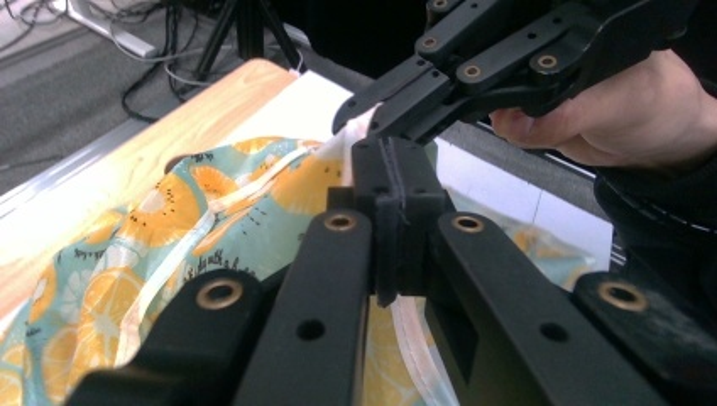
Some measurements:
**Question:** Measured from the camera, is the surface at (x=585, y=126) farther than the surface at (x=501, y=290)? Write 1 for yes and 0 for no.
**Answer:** 1

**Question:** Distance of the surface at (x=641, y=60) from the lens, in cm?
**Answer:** ~14 centimetres

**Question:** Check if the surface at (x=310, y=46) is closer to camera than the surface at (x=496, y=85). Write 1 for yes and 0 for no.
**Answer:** 0

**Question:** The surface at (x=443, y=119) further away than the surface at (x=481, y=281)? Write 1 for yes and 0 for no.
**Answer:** 1

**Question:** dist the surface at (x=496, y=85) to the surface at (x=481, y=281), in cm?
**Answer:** ~10 centimetres

